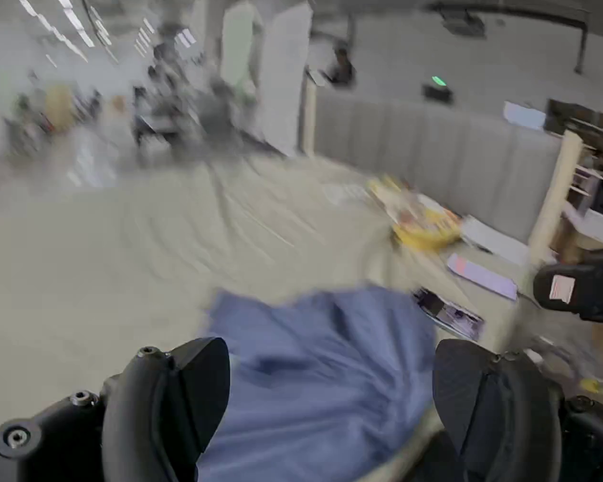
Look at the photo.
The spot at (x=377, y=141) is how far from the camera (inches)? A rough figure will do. It's 40 inches away.
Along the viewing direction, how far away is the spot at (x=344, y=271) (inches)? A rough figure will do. 22 inches from the camera.
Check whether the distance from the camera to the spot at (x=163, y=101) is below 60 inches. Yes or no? No
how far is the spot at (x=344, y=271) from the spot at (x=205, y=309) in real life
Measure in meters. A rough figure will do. About 0.28 meters apart.
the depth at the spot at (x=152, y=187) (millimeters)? 870 millimeters from the camera.
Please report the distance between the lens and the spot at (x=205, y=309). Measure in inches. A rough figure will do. The camera is 17 inches from the spot at (x=205, y=309).
